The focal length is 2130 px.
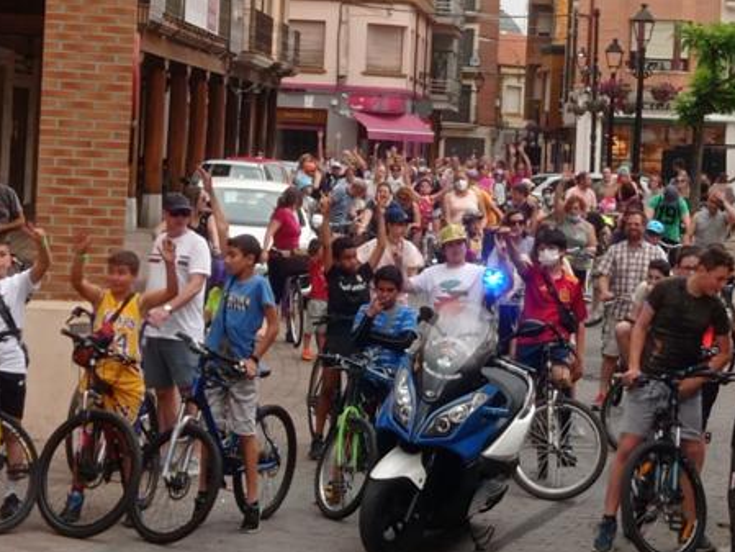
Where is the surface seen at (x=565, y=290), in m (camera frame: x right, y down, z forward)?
(1.36, 0.10, 14.60)

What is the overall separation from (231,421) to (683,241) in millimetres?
14520

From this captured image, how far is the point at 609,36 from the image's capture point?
217 feet

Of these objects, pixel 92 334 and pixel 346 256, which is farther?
pixel 346 256

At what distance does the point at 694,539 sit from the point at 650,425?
2.15 ft

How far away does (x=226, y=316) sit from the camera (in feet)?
39.9

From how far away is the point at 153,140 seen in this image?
145 ft

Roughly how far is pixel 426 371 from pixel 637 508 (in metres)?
1.34

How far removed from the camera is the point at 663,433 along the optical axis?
11.4 meters

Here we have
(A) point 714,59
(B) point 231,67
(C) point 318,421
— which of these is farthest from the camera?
(B) point 231,67

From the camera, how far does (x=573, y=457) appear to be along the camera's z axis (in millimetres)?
13542

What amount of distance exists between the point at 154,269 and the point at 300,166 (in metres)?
20.9

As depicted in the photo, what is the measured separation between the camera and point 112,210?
14.9 meters

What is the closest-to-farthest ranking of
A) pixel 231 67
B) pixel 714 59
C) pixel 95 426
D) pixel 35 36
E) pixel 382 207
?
1. pixel 95 426
2. pixel 382 207
3. pixel 35 36
4. pixel 714 59
5. pixel 231 67

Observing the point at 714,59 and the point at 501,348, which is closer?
the point at 501,348

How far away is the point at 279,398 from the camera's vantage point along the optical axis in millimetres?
17618

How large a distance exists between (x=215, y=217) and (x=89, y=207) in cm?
188

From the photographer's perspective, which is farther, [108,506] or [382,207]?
[382,207]

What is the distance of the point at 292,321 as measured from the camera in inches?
873

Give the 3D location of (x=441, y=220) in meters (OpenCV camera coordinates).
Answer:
(0.98, -0.74, 28.41)

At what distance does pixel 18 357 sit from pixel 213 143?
42.3 meters

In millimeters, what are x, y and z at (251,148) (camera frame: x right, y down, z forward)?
(-3340, -3671, 61228)

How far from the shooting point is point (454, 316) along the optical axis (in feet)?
38.2
